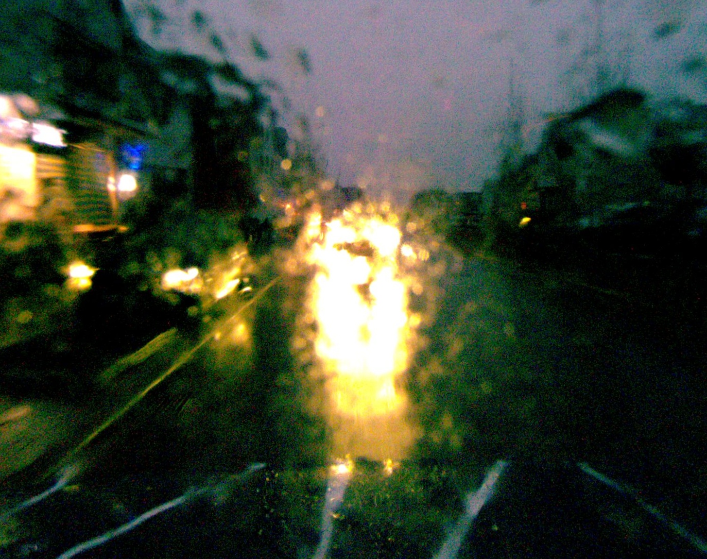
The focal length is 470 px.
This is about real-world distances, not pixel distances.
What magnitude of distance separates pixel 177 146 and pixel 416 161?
91.9 ft

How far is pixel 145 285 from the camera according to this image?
6.21 metres

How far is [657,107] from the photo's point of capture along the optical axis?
50.8 meters

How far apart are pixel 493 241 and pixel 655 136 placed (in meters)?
34.0

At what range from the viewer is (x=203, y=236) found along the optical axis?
834 cm

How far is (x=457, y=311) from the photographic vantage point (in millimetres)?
7989

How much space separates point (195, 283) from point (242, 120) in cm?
2352

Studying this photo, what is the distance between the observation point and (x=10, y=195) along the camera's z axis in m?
9.26

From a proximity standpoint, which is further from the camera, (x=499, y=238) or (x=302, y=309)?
(x=499, y=238)

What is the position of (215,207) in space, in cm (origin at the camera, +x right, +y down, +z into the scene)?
(-709, -371, 2365)

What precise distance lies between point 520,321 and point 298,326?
11.2 feet

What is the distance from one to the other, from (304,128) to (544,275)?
24162mm

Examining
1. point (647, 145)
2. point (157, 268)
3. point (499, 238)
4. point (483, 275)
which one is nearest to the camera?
point (157, 268)

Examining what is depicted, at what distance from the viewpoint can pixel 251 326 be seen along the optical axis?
7669 mm

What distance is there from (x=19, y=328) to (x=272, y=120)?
33143 mm

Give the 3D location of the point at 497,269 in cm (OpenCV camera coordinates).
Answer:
(401, -33, 1325)

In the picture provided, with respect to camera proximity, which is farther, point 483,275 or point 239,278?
point 483,275

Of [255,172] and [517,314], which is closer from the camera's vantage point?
[517,314]

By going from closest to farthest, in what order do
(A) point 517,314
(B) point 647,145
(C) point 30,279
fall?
(A) point 517,314, (C) point 30,279, (B) point 647,145

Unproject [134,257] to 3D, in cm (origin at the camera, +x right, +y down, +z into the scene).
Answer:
(-291, -30, 617)

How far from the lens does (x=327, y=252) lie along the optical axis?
50.2 feet

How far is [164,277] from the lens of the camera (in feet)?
20.6

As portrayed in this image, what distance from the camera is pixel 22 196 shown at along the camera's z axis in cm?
924
